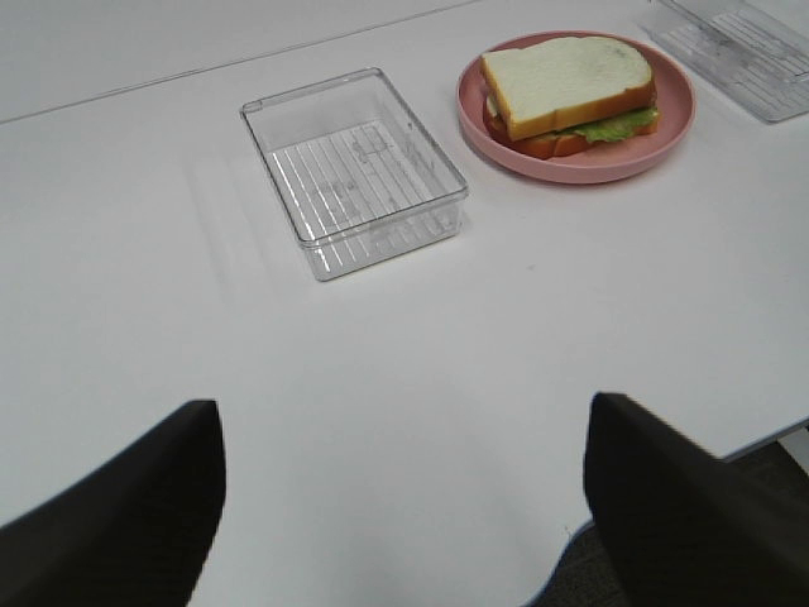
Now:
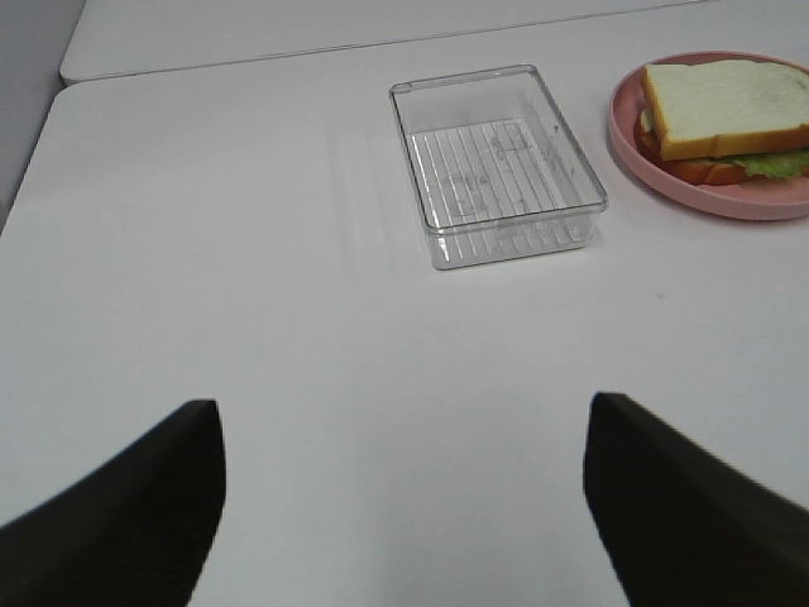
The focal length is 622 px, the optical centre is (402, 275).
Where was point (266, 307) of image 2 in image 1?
[146, 355]
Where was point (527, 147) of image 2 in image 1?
[388, 147]
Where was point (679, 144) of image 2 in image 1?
[523, 124]
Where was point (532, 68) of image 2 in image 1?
[378, 71]
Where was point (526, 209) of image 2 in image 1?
[396, 207]
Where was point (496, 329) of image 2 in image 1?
[387, 329]
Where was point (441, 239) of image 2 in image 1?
[318, 251]
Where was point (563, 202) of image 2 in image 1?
[429, 195]
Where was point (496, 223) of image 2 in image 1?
[368, 225]
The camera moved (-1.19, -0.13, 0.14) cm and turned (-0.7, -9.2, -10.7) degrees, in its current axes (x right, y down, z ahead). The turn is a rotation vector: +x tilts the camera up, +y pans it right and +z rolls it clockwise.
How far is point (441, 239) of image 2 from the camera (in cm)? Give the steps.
Match in image 1: (318, 251)
Lens distortion: small
With the camera's turn undone = (318, 251) rotated by (0.7, 9.2, 10.7) degrees = (424, 238)
Parallax in x = 424 - 441 = -17 px
Pixels from centre = 424 - 402 = 22 px
Depth = (focal length * move right - pixels from centre * move ahead) / parallax = (622 * (-1.19) - 22 * 0.14) / (-17) = (-740.18 - 3.08) / (-17) = -743.26 / (-17) = 43.7 cm
